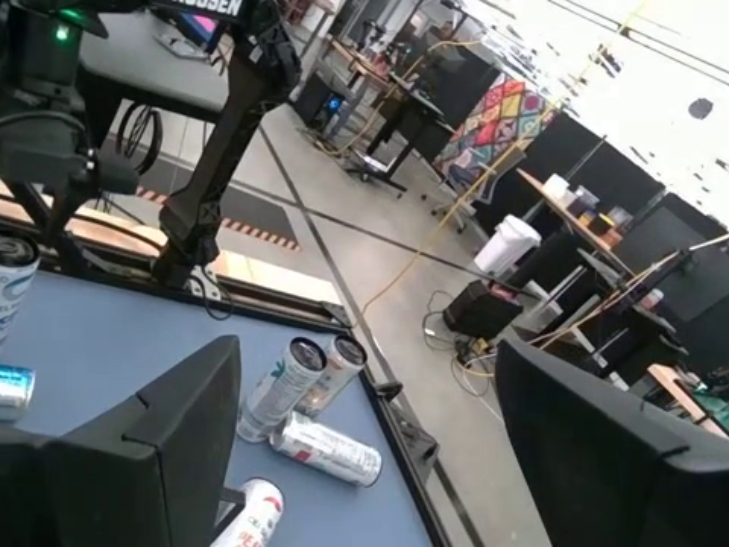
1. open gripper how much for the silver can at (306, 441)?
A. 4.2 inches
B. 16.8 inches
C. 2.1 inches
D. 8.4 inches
C
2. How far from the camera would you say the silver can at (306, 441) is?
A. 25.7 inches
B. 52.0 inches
A
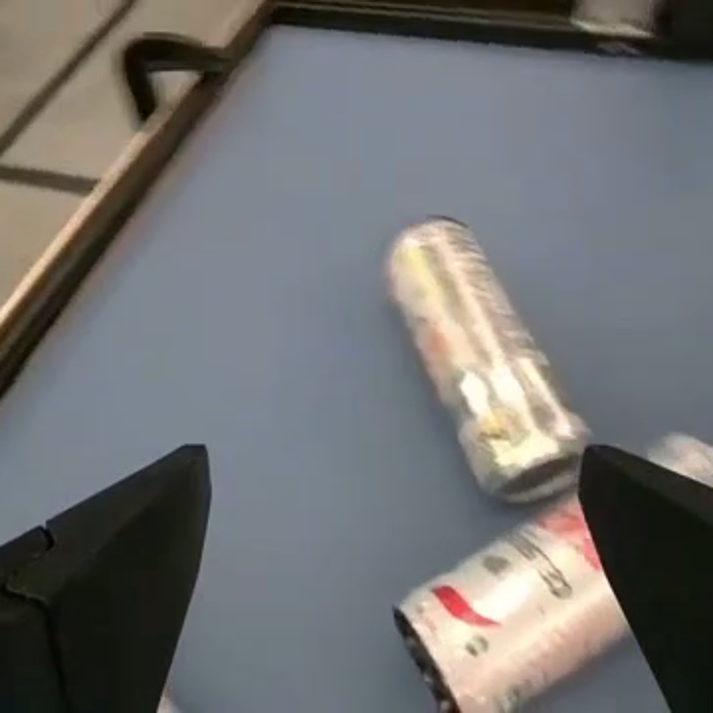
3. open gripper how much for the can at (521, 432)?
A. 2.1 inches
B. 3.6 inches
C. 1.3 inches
A
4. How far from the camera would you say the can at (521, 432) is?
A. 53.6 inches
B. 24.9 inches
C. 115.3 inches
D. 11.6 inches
D
